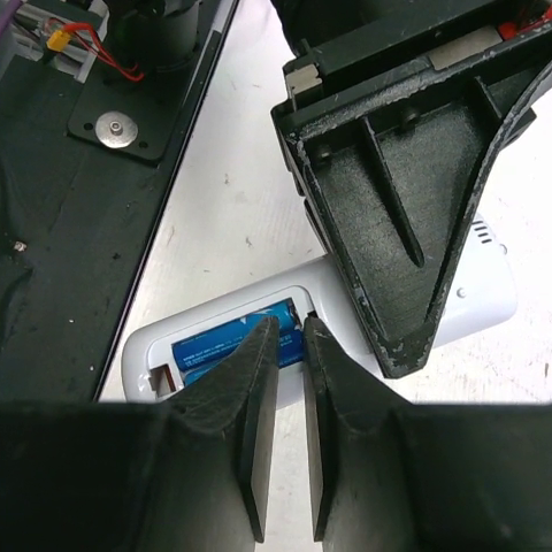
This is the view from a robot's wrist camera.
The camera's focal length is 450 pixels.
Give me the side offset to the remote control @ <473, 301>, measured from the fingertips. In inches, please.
Right 2.4 inches
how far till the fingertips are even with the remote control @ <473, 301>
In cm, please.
0.7 centimeters
